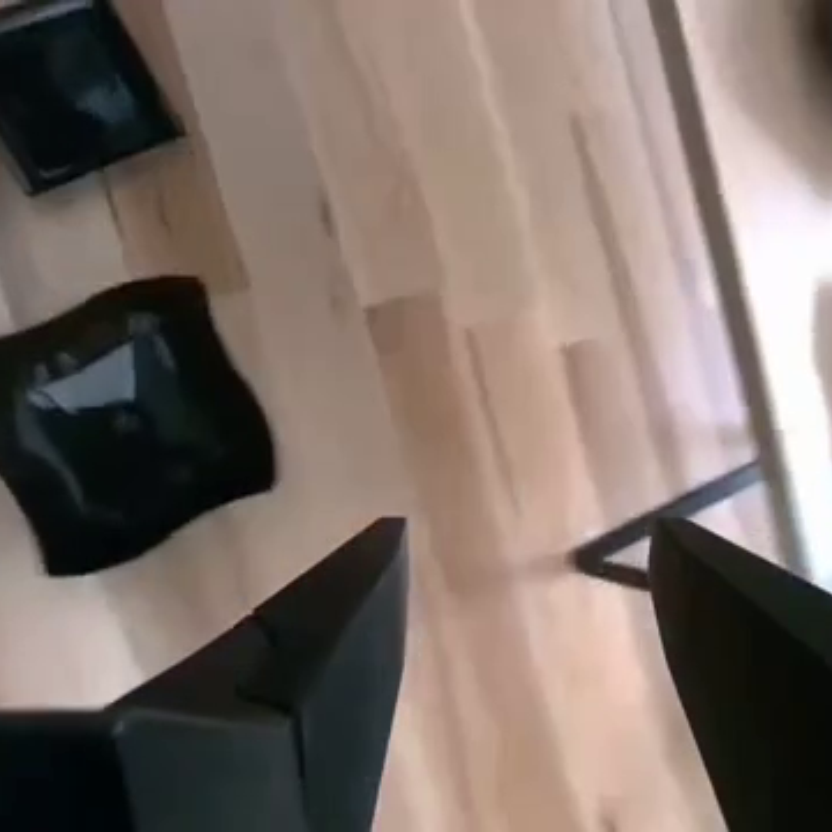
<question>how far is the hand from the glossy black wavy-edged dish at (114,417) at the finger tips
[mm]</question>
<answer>199 mm</answer>
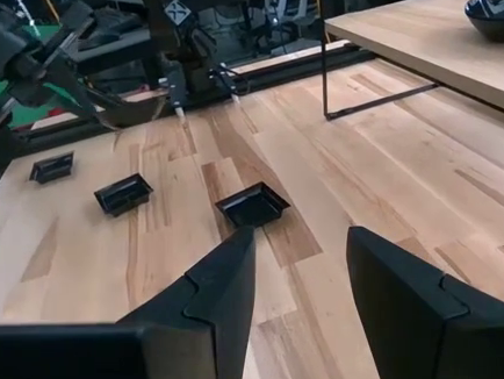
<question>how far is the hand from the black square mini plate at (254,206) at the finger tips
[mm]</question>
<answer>303 mm</answer>
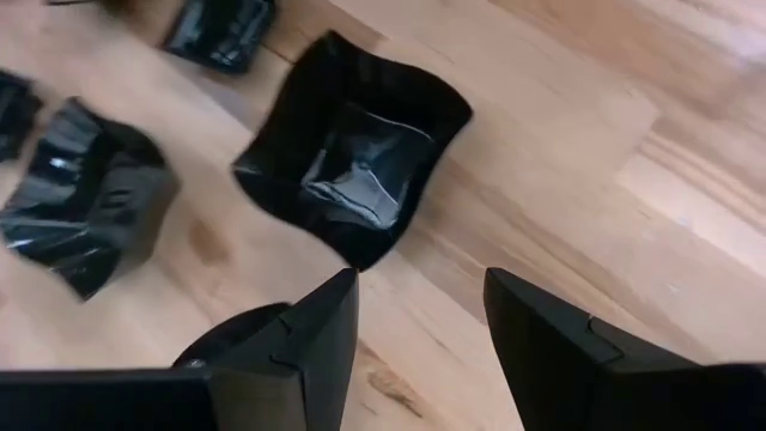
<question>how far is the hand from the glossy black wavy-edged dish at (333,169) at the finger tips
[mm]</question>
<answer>113 mm</answer>
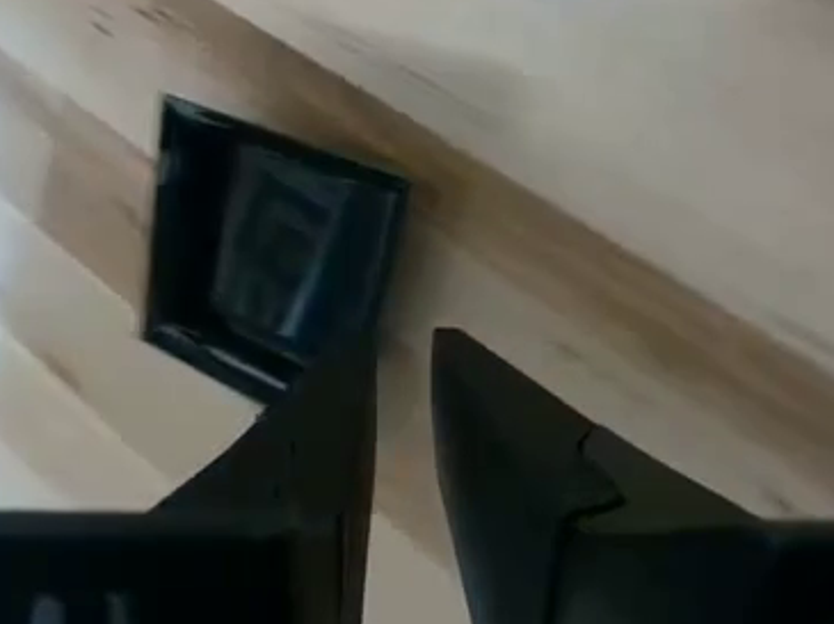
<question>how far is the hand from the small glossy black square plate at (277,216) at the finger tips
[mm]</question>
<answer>65 mm</answer>
